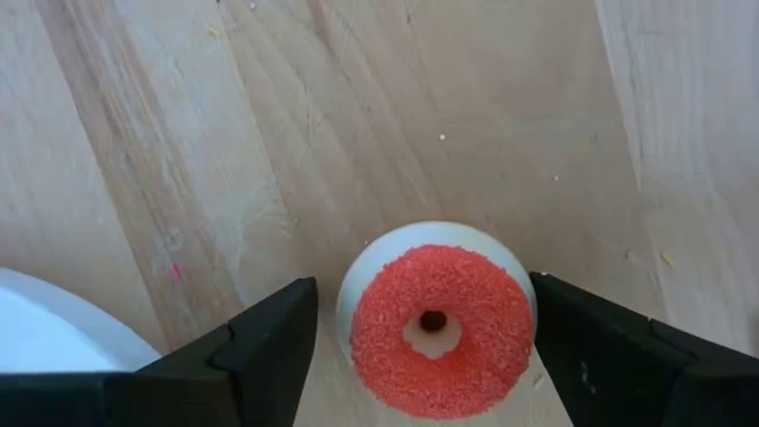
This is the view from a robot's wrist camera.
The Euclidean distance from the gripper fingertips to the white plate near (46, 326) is 3.9 in.
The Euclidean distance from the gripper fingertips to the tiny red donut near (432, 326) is 0.6 in.
